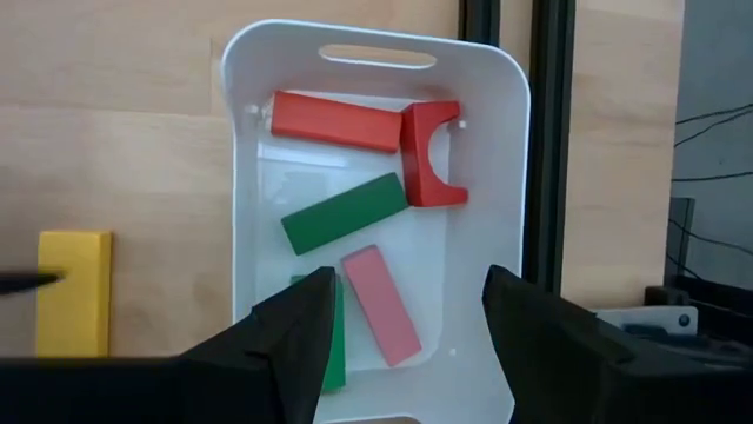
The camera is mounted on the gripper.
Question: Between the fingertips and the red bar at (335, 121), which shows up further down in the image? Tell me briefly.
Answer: The fingertips are further down in the image.

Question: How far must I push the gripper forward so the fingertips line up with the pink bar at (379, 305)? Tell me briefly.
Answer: 10.6 cm ahead.

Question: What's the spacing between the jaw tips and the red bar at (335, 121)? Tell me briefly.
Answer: 14.2 cm, roughly.

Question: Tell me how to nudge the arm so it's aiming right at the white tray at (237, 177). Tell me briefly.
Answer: You'd go 7.8 cm left and 0.8 cm up.

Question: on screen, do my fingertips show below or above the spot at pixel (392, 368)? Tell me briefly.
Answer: In the image, the fingertips are above the spot at pixel (392, 368).

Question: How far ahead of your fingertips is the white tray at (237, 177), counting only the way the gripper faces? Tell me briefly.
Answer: It's 7.9 cm.

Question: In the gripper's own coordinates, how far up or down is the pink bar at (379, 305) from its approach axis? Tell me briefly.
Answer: Move 8.2 cm down.

